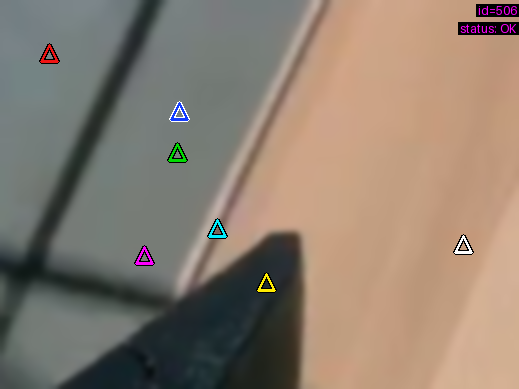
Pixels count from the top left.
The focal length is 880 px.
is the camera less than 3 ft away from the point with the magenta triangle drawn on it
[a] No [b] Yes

a

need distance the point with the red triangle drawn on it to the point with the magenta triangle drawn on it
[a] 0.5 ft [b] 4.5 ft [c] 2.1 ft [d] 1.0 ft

c

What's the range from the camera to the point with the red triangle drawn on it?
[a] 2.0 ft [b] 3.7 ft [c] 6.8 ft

c

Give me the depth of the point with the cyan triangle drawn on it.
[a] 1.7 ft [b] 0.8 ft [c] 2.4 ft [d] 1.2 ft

d

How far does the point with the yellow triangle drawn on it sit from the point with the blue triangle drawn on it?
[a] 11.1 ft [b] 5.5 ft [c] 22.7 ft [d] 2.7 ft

b

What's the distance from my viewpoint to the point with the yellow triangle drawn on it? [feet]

0.3 ft.

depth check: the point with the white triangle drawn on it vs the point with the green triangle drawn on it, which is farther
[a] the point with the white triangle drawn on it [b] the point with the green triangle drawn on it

b

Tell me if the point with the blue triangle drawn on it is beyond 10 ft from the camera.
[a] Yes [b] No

b

